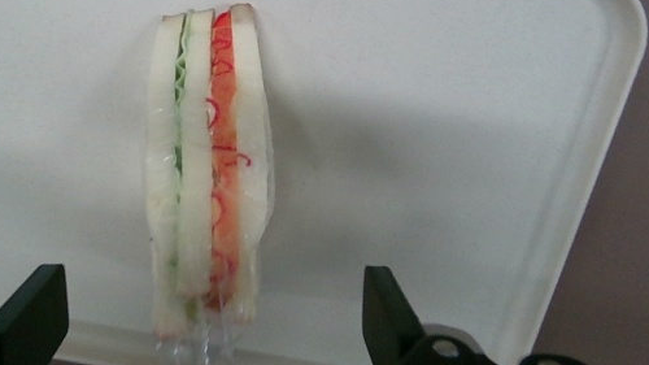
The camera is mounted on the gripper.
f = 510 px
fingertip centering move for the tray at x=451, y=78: right by 11 centimetres and up by 5 centimetres
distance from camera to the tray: 26 centimetres
